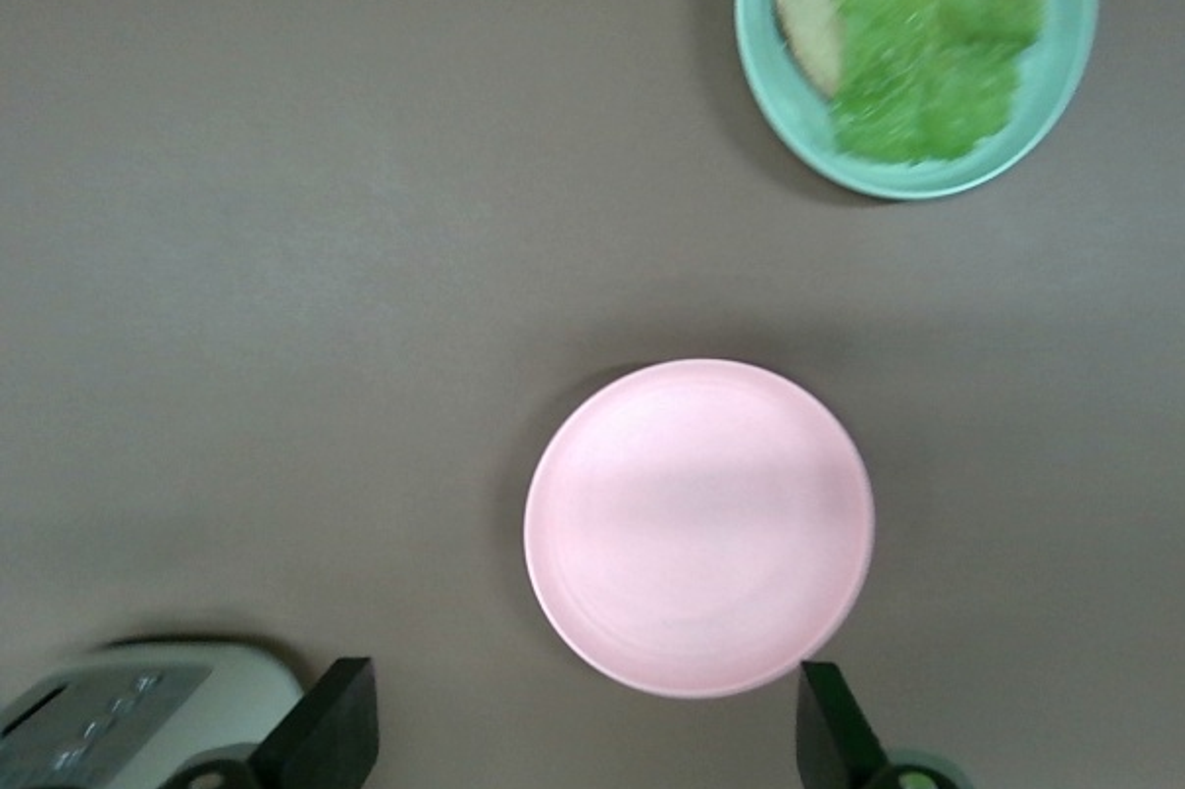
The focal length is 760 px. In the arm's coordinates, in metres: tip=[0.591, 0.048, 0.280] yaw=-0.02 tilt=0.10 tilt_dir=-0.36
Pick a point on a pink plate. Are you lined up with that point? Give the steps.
Pink plate: at (699, 521)
Where the gripper would land: (569, 474)
Offset right in the picture ≈ 0.077 m
Offset up in the picture ≈ -0.032 m
Picture right, in the arm's axes = (cos(yaw), sin(yaw)) = (cos(-0.02), sin(-0.02)) = (1.000, -0.020)
Picture up, in the arm's axes = (-sin(yaw), cos(yaw)) = (0.020, 1.000)
Move = offset right × picture right + offset up × picture up = 0.077 × (1.000, -0.020) + (-0.032) × (0.020, 1.000) = (0.076, -0.034) m
Goal = tip + move = (0.591, 0.048) + (0.076, -0.034) = (0.667, 0.014) m
Length of the move = √(0.076² + (-0.034)²) = 0.083 m
Lined up (within 0.02 m)? 0.083 ≥ 0.02, so no
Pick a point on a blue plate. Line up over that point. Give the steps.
Blue plate: at (1052, 65)
Where the gripper would land: (569, 474)
Offset right in the picture ≈ 0.275 m
Offset up in the picture ≈ 0.225 m
Picture right, in the arm's axes = (cos(yaw), sin(yaw)) = (cos(-0.02), sin(-0.02)) = (1.000, -0.020)
Picture up, in the arm's axes = (-sin(yaw), cos(yaw)) = (0.020, 1.000)
Move = offset right × picture right + offset up × picture up = 0.275 × (1.000, -0.020) + 0.225 × (0.020, 1.000) = (0.280, 0.220) m
Goal = tip + move = (0.591, 0.048) + (0.280, 0.220) = (0.871, 0.268) m
Length of the move = √(0.280² + 0.220²) = 0.356 m
Lined up before the move (within 0.02 m)? 0.356 ≥ 0.02, so no
